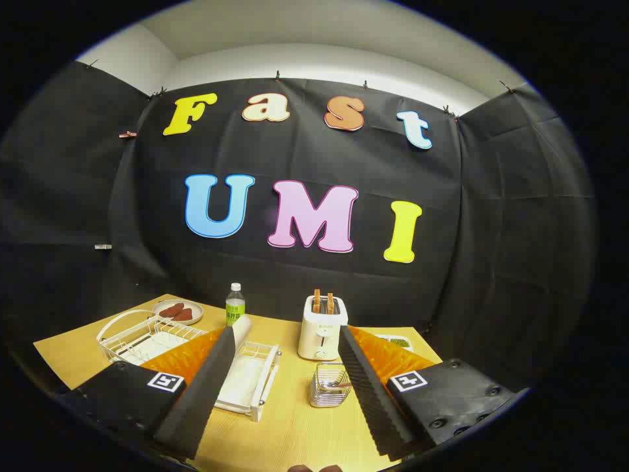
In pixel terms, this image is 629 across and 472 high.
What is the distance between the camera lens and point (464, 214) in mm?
873

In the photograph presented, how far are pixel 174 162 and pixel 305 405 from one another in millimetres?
1172

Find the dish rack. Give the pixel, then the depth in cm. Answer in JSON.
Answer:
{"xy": [249, 377], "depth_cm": 37.8}

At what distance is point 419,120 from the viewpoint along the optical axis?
889mm

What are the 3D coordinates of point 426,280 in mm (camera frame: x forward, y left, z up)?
(884, -529, -226)

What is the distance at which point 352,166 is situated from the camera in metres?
0.866

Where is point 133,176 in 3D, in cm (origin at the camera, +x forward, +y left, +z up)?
(80.0, 95.3, 39.1)

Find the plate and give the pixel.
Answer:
(239,334)

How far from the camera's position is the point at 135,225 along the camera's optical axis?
82.0 centimetres

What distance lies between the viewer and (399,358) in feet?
0.296

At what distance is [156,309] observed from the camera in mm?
595

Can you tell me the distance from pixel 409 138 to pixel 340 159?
407 millimetres

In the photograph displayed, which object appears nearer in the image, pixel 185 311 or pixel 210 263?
pixel 185 311

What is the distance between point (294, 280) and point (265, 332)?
0.903ft

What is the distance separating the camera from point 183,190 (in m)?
0.821

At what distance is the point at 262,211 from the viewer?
84.2cm

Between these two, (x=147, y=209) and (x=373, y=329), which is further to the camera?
(x=147, y=209)

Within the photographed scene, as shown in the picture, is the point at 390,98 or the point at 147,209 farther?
the point at 390,98

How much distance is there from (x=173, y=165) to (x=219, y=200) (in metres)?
0.348
